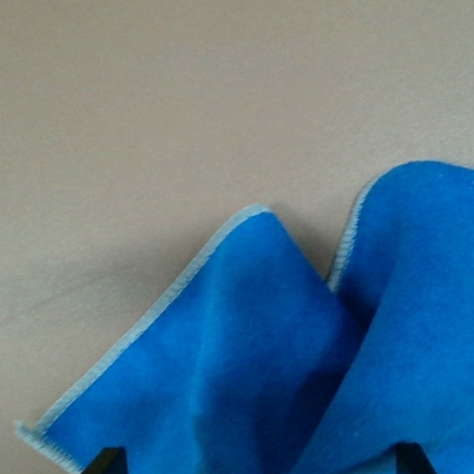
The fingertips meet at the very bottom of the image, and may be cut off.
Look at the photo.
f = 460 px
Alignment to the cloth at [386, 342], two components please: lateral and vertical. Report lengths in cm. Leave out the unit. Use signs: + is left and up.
(-4.1, +4.2)
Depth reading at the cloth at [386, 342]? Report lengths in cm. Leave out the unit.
15.2
